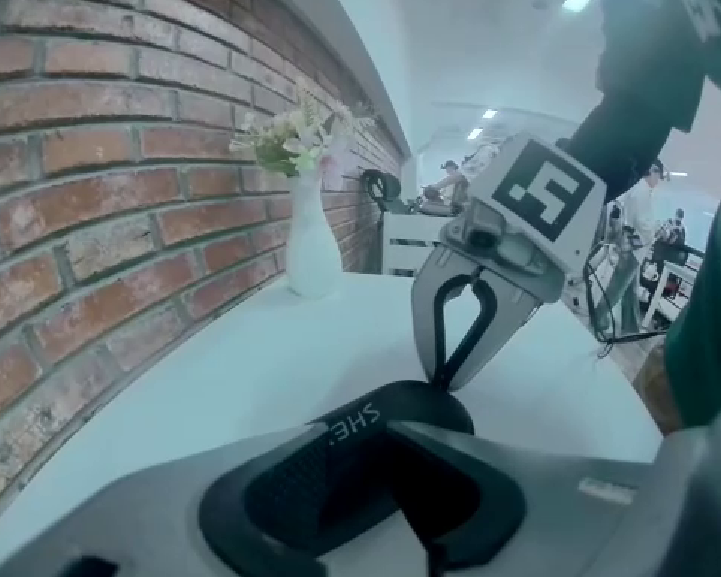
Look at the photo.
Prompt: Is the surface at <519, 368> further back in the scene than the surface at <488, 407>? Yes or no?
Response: yes

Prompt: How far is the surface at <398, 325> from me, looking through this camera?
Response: 31.4 cm

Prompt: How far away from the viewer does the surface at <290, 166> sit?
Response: 27.3 cm

